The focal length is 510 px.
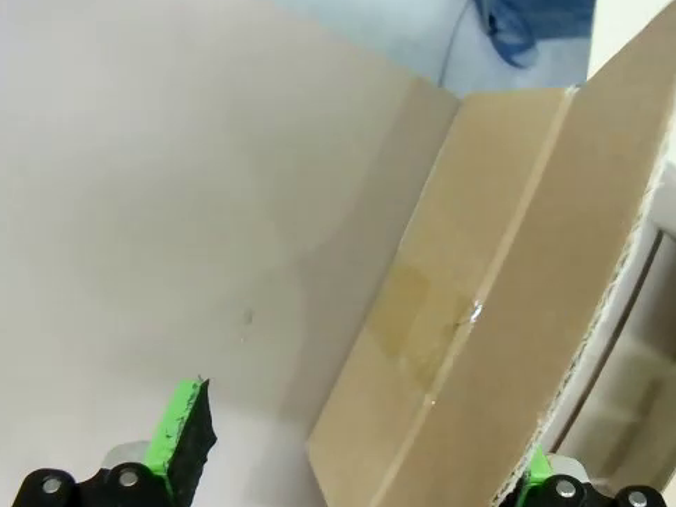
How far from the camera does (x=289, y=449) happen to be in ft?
1.044

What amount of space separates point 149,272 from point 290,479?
17.3 centimetres

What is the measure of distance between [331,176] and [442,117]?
0.260 ft

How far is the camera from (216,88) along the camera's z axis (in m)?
0.258

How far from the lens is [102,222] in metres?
0.254

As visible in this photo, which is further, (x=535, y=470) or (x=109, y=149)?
(x=109, y=149)

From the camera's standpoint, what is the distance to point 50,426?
0.267m

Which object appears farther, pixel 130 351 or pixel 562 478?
pixel 130 351

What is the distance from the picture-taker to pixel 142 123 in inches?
9.84

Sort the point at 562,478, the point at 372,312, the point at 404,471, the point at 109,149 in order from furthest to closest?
the point at 372,312
the point at 109,149
the point at 404,471
the point at 562,478

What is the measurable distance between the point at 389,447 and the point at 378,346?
68 millimetres

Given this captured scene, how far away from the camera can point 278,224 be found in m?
0.284

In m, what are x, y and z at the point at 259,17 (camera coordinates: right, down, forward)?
(-0.042, -0.130, 0.255)

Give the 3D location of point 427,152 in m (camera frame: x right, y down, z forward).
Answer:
(0.054, -0.061, 0.300)

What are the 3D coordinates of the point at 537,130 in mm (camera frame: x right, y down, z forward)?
(89, -55, 210)

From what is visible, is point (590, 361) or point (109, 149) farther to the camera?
point (590, 361)

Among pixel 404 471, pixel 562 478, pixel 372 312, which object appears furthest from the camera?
pixel 372 312

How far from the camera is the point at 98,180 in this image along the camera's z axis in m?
0.249

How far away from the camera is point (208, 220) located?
0.272 m

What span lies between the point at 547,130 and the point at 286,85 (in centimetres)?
14.1

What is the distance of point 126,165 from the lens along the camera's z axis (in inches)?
9.92

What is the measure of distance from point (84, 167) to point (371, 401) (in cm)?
19.9

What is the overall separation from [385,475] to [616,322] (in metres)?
0.266
